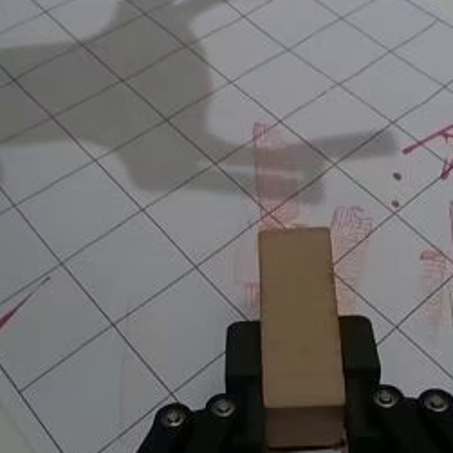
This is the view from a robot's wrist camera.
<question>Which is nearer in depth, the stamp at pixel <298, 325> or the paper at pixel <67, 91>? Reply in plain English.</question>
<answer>The stamp, it seems.</answer>
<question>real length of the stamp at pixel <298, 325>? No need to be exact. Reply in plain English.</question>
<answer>It measures roughly 2 inches.</answer>
